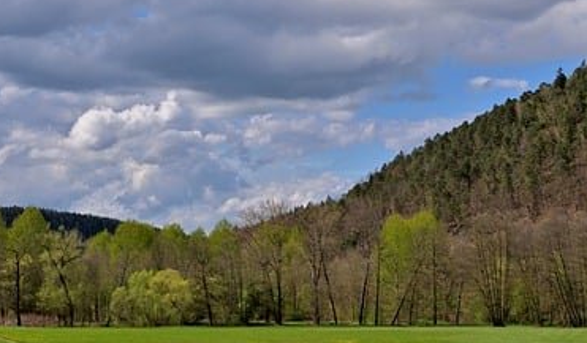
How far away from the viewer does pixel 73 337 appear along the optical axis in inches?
3033

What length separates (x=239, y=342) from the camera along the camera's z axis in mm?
72124

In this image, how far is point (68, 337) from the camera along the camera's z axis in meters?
76.9

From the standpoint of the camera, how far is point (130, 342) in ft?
229
